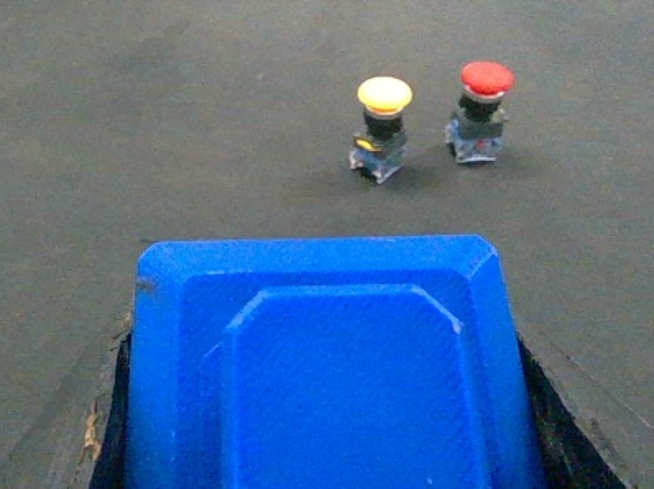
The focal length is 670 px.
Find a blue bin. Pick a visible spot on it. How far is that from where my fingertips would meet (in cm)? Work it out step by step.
Where the fingertips would meet: at (301, 317), depth ≈ 10.0 cm
Blue bin: at (329, 396), depth ≈ 7.4 cm
Forward = object depth - fingertip depth = 7.4 - 10.0 = -2.6 cm
Right of the fingertips ≈ 0.1 cm
Down from the fingertips ≈ 0.3 cm
Total distance = √(forward² + right² + down²) = √((-2.6)² + 0.1² + 0.3²) = 2.6 cm
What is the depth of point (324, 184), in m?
0.542
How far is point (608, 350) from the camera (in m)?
0.407
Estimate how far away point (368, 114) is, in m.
0.506
